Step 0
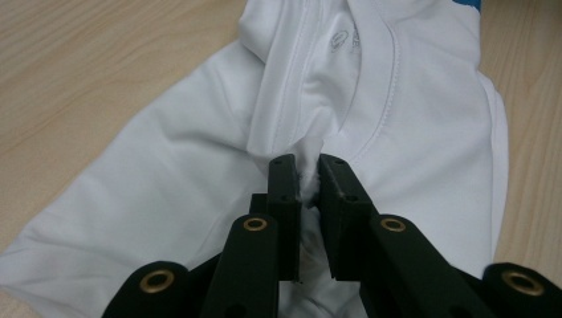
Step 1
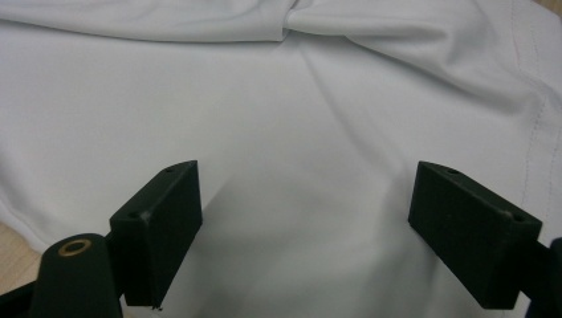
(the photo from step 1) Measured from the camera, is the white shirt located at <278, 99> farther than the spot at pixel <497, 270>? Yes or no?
yes
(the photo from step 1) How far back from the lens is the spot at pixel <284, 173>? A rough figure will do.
In camera coordinates, the spot at pixel <284, 173> has a depth of 114 mm.
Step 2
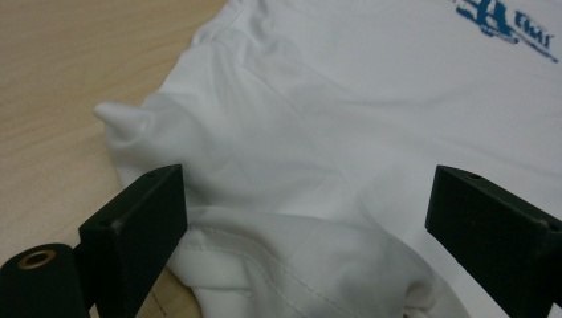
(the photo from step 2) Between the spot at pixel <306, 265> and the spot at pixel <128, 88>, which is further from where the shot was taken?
Given the spot at pixel <128, 88> and the spot at pixel <306, 265>, the farther one from the lens is the spot at pixel <128, 88>.
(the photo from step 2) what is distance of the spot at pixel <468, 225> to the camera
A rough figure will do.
The camera's distance to the spot at pixel <468, 225> comes out to 73 mm.
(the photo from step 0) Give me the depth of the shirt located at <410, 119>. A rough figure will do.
The image puts the shirt located at <410, 119> at a depth of 108 mm.
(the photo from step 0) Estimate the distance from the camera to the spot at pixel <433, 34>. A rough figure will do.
The spot at pixel <433, 34> sits 123 mm from the camera.
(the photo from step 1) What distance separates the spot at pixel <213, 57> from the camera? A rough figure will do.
The depth of the spot at pixel <213, 57> is 142 mm.
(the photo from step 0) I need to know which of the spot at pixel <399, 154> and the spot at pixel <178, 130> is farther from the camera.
Of the spot at pixel <399, 154> and the spot at pixel <178, 130>, the one farther from the camera is the spot at pixel <178, 130>.
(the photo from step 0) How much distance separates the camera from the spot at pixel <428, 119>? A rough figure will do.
The camera is separated from the spot at pixel <428, 119> by 107 mm.
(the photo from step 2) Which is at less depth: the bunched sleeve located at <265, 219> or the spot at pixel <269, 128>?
Measured from the camera, the closer of the bunched sleeve located at <265, 219> and the spot at pixel <269, 128> is the bunched sleeve located at <265, 219>.
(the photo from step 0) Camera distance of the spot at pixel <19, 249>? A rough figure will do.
Seen from the camera, the spot at pixel <19, 249> lies at a depth of 102 mm.
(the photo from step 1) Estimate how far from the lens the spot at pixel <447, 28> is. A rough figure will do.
The camera sees the spot at pixel <447, 28> at a depth of 152 mm.
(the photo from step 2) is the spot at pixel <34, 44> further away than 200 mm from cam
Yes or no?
no
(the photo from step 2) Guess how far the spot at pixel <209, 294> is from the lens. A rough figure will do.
The z-distance from the camera to the spot at pixel <209, 294> is 84 mm.
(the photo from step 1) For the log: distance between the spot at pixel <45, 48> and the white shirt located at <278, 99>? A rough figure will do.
A straight line from the spot at pixel <45, 48> to the white shirt located at <278, 99> would be 123 mm long.
